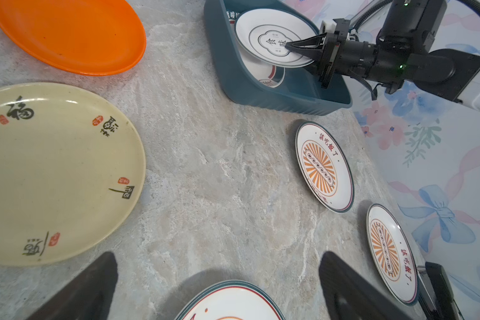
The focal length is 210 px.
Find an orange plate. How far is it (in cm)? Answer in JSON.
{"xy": [58, 12], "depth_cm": 25.7}
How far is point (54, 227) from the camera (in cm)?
18.2
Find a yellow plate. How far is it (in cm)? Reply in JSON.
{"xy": [35, 159], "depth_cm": 19.2}
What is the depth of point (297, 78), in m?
0.533
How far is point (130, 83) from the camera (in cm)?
27.7
